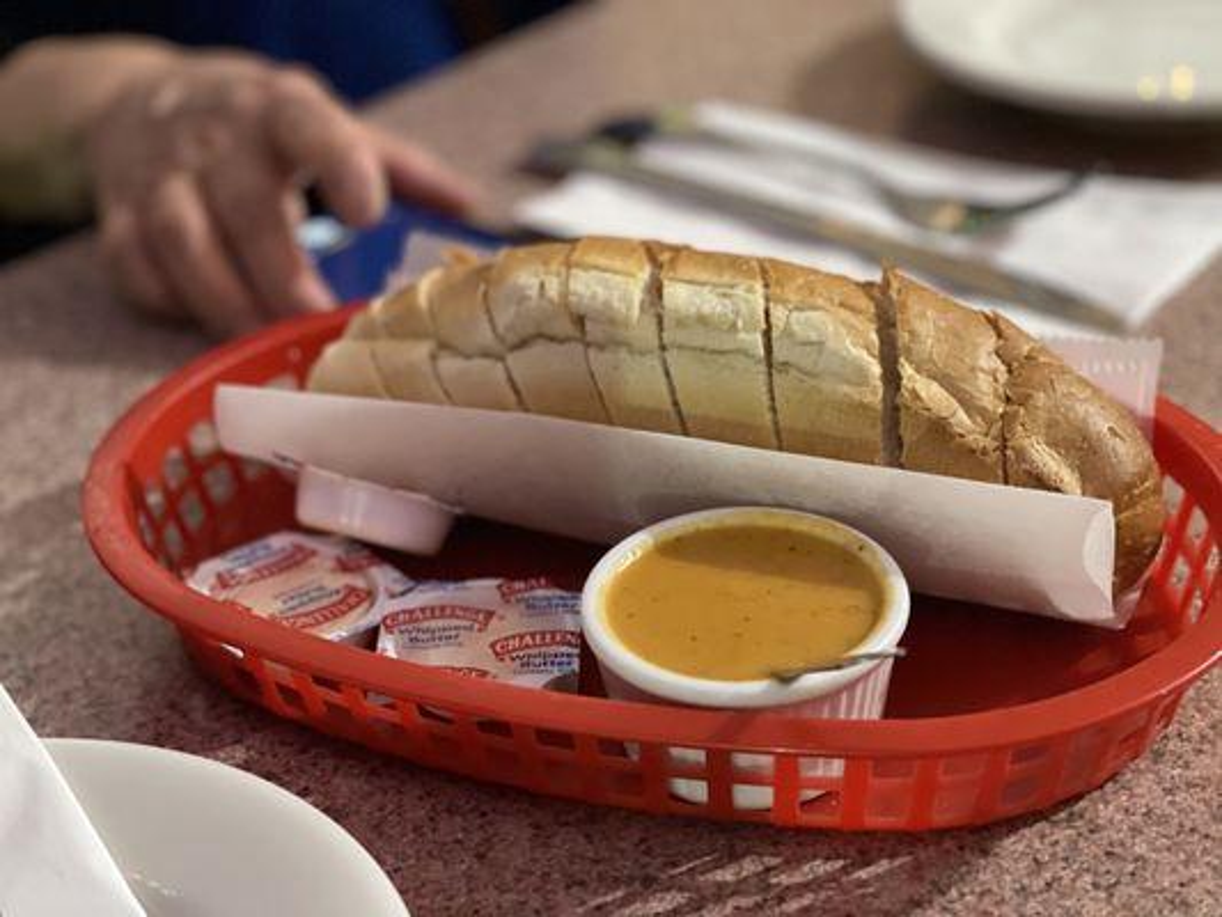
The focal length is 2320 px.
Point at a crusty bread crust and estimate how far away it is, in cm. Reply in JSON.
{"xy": [755, 370], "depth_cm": 52.6}
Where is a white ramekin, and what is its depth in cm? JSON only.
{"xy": [748, 693], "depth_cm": 47.2}
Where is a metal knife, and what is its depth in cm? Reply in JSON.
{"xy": [828, 232], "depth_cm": 75.1}
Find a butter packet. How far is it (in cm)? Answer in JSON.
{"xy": [306, 583], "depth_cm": 55.7}
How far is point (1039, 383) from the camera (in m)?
0.521
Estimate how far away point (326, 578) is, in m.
0.559
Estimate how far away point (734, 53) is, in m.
0.949
